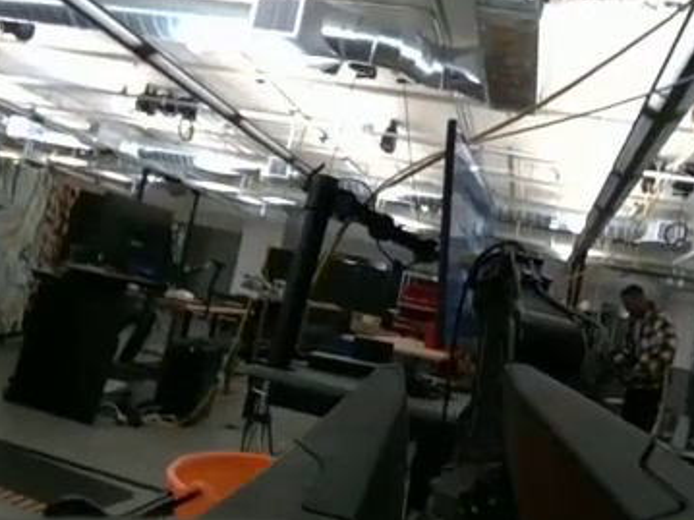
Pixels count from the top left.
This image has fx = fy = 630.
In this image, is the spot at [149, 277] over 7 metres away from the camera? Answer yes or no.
no

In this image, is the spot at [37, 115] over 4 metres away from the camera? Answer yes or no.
yes

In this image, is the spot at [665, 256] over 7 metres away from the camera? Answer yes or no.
no

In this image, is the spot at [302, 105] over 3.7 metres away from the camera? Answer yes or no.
yes

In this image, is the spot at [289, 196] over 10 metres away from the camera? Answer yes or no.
no

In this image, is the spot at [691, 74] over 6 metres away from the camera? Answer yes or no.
no

